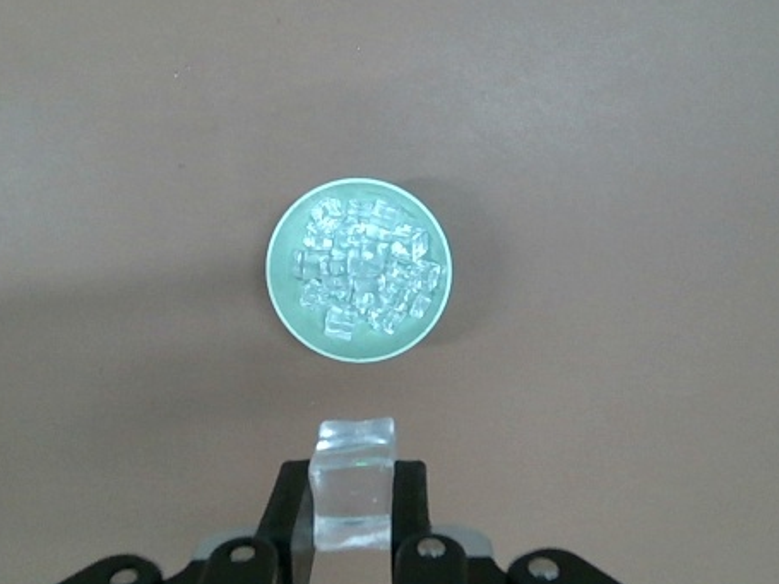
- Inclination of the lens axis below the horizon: 79°
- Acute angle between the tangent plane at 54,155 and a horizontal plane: 0°
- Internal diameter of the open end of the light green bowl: 12.8 cm
